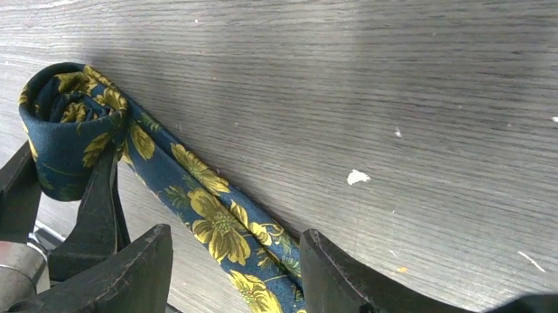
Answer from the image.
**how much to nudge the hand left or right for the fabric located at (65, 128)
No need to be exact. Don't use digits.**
left: three inches

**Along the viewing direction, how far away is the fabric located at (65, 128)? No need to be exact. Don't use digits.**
eight inches

